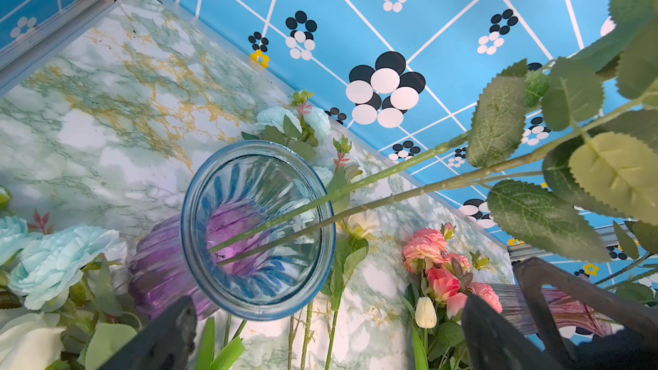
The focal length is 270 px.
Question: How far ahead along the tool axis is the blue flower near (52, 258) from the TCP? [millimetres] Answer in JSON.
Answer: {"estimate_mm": 94}

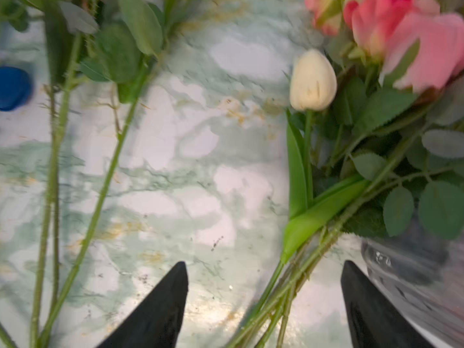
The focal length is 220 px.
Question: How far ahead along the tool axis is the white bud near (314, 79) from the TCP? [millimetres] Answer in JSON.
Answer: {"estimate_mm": 113}

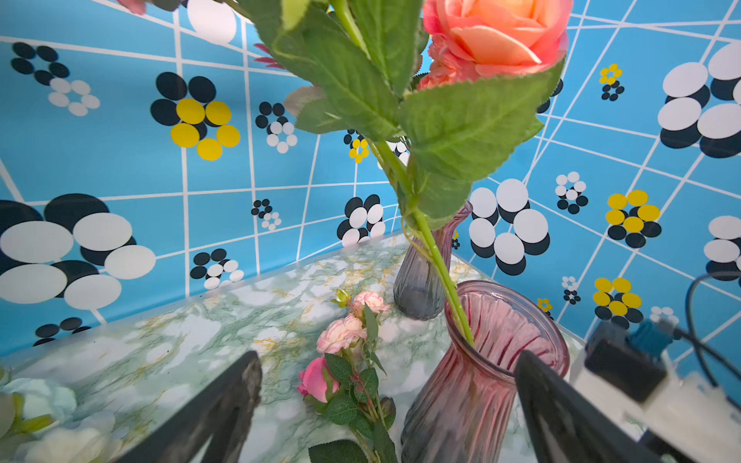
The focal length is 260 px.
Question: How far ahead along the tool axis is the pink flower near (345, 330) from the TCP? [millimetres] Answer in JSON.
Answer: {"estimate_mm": 207}

